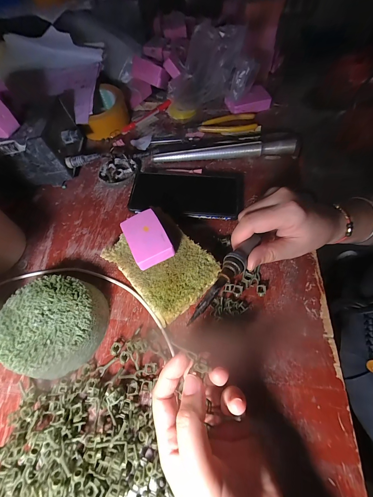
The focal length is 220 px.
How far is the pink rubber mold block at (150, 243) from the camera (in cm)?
25.9
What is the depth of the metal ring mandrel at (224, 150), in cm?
38.1
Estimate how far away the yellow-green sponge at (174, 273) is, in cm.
27.6
